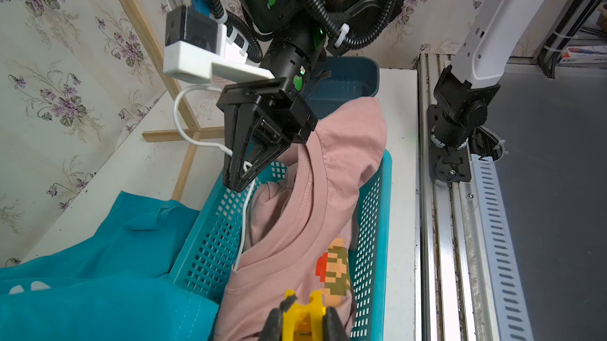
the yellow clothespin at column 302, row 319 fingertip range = 0.002 meters
